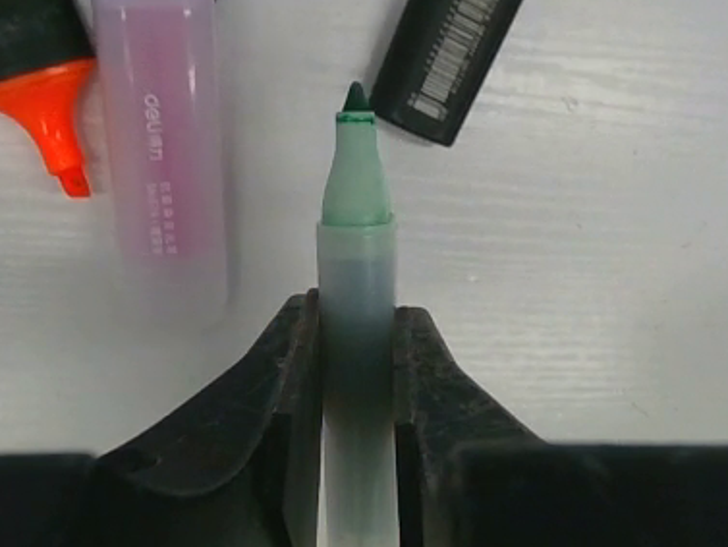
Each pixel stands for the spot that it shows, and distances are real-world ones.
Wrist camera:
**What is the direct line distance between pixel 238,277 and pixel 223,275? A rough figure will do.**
They're about 1 cm apart.

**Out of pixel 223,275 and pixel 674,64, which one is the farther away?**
Looks like pixel 674,64.

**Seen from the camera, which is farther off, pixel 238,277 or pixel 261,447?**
Pixel 238,277 is farther.

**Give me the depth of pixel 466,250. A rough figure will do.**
Estimated at 20 cm.

